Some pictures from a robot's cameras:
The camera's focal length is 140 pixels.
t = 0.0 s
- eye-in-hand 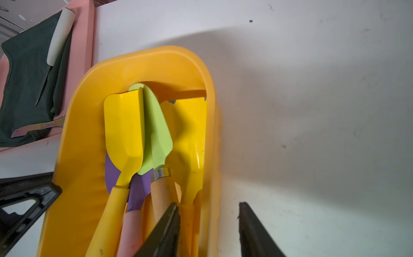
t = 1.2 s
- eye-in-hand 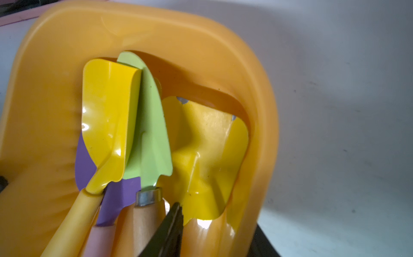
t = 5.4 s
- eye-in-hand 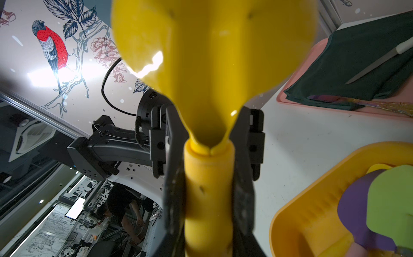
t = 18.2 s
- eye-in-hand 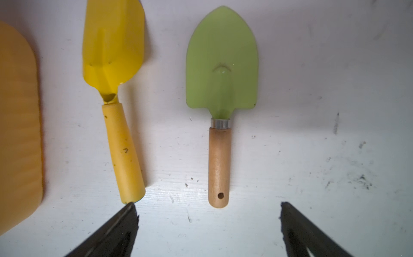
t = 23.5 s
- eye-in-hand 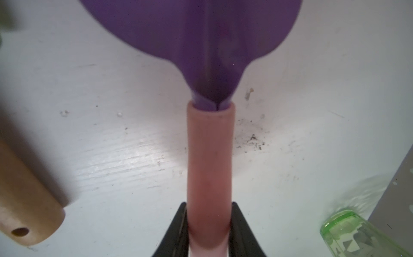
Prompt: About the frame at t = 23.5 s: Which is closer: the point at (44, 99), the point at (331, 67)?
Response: the point at (44, 99)

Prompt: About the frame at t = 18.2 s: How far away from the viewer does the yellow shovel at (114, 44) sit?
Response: 12.7 centimetres

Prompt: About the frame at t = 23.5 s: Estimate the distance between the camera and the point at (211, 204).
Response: 6.4 centimetres

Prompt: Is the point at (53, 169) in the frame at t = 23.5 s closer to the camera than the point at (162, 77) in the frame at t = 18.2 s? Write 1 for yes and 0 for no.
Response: 1

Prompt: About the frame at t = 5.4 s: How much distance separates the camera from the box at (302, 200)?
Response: 26.5 centimetres

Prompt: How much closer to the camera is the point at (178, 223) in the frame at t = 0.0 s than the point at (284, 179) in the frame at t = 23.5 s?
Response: 4.9 centimetres

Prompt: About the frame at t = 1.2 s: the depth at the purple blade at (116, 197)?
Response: 11.9 centimetres

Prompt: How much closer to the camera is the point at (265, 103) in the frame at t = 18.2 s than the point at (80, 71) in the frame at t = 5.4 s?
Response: 43.1 centimetres

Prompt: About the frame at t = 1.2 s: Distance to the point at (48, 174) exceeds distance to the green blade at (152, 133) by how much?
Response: 2.1 centimetres

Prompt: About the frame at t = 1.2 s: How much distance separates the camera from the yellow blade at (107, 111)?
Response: 10.9 centimetres

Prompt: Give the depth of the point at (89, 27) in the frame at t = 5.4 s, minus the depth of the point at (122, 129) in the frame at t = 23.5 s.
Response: 44.2 centimetres

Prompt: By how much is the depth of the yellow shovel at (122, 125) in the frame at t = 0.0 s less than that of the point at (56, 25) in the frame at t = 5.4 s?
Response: 37.8 centimetres

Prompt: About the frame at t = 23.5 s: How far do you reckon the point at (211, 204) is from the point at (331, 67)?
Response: 11.6 centimetres

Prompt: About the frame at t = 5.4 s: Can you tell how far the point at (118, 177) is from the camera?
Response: 33.9 centimetres

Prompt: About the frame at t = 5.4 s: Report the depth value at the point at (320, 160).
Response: 32.0 centimetres

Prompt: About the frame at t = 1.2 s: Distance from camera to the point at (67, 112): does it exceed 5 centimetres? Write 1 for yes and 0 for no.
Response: 1

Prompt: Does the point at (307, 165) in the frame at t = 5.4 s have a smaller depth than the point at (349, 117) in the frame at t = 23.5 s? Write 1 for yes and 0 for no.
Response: 0

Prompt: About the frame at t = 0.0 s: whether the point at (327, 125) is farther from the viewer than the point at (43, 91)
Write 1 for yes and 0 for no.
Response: 0

